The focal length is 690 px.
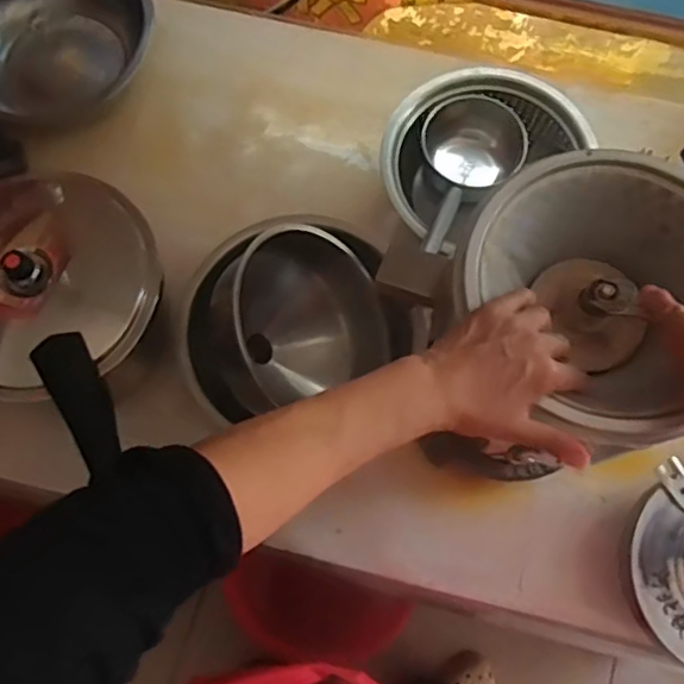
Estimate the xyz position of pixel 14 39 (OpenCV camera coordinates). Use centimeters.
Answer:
(-52.0, -48.0, 109.5)

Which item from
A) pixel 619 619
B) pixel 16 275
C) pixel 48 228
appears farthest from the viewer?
pixel 48 228

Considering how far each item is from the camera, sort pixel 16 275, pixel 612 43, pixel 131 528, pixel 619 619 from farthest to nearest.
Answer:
pixel 612 43 > pixel 619 619 > pixel 16 275 > pixel 131 528

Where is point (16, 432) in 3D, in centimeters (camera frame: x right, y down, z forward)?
(-47.5, 13.2, 100.2)

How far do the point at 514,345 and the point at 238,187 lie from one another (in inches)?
27.69

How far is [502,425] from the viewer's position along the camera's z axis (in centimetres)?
48.4

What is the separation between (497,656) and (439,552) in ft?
2.089

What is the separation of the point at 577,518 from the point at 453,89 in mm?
609

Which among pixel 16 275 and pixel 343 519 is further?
pixel 343 519

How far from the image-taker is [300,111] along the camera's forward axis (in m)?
1.120

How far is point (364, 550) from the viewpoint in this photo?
2.890ft

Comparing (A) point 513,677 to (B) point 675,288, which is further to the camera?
(A) point 513,677

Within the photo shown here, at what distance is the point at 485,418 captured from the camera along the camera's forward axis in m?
0.478

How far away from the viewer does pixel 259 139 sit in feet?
3.521

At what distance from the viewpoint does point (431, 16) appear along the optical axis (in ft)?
3.646

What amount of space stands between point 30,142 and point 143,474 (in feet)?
2.887

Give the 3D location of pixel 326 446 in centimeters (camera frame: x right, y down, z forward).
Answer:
(-1.0, 6.5, 42.7)

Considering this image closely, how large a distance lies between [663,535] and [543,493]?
0.508 ft

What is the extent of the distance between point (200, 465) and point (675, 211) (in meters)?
0.437

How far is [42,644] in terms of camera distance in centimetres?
27.2

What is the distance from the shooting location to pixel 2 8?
1.065 meters

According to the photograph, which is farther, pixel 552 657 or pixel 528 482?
pixel 552 657

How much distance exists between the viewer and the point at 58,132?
1.050 metres
